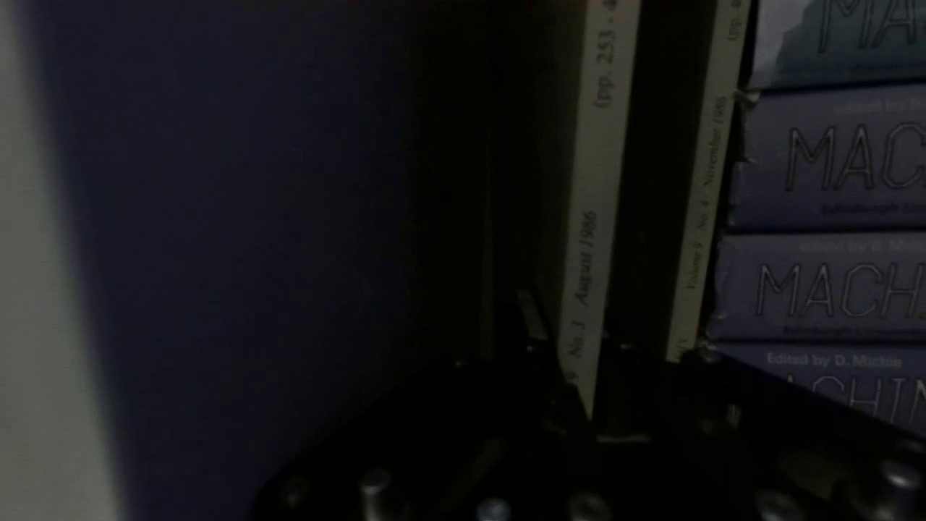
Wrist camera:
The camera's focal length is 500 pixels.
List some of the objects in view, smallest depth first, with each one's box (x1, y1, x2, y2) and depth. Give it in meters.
teal book: [749, 0, 926, 89]; 0.143 m
purple book: [728, 84, 926, 232]; 0.148 m
purple book: [708, 232, 926, 341]; 0.162 m
purple book: [711, 343, 926, 436]; 0.168 m

